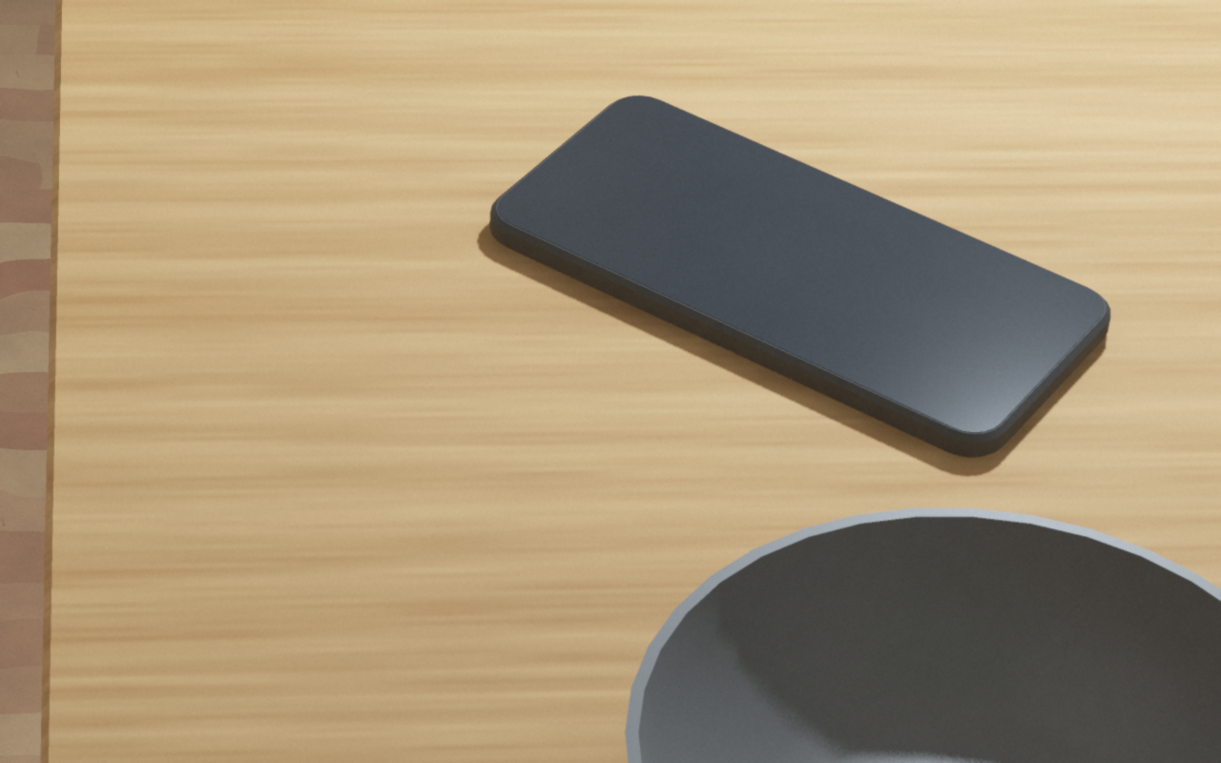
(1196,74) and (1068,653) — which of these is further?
(1196,74)

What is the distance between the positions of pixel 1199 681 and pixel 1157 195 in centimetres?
22.5

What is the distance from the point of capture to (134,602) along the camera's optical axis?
0.959 meters

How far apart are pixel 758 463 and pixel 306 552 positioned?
121 mm

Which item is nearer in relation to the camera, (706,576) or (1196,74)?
(706,576)

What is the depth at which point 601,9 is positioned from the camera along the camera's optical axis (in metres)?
1.166

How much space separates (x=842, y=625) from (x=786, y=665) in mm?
18

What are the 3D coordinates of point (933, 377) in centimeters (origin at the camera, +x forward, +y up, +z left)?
(103.2, 0.1, -8.4)

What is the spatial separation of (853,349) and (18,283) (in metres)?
1.069

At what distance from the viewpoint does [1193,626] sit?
92.7 centimetres

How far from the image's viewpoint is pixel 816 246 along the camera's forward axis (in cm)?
107.1

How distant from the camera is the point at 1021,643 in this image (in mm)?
941

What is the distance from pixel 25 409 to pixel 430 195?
0.909 meters

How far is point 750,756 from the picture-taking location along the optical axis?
914mm

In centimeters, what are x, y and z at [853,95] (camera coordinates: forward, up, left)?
(114.1, 8.2, -7.0)

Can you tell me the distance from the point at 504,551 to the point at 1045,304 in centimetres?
17.4

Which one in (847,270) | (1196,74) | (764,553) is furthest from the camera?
(1196,74)

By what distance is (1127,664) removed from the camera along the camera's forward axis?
934mm

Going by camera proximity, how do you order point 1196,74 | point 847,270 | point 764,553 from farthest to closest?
point 1196,74
point 847,270
point 764,553

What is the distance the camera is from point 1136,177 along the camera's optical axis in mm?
1119

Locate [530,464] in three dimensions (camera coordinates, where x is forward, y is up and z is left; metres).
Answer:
(1.008, -0.021, 0.020)

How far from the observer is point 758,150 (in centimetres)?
110.4

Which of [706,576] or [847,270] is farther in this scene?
[847,270]
